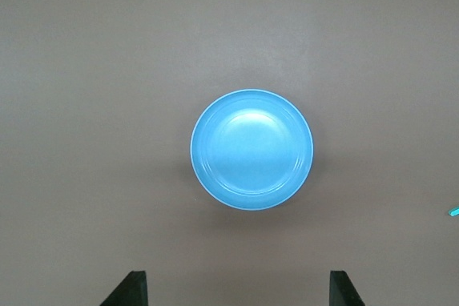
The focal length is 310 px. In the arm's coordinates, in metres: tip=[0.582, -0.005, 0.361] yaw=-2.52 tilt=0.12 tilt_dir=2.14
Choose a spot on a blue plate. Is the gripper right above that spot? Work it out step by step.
Blue plate: pixel (251, 142)
Spot straight below the gripper: (253, 154)
Offset right in the picture ≈ -0.004 m
Offset up in the picture ≈ 0.019 m
Picture right, in the arm's axes = (cos(yaw), sin(yaw)) = (cos(-2.52), sin(-2.52)) = (-0.813, -0.582)
Picture up, in the arm's axes = (-sin(yaw), cos(yaw)) = (0.582, -0.813)
Move = offset right × picture right + offset up × picture up = -0.004 × (-0.813, -0.582) + 0.019 × (0.582, -0.813) = (0.014, -0.013) m
Goal = tip + move = (0.582, -0.005) + (0.014, -0.013) = (0.596, -0.018) m
Length of the move = √(0.014² + (-0.013)²) = 0.019 m
Lined up (within 0.02 m)? 0.019 < 0.02, so yes
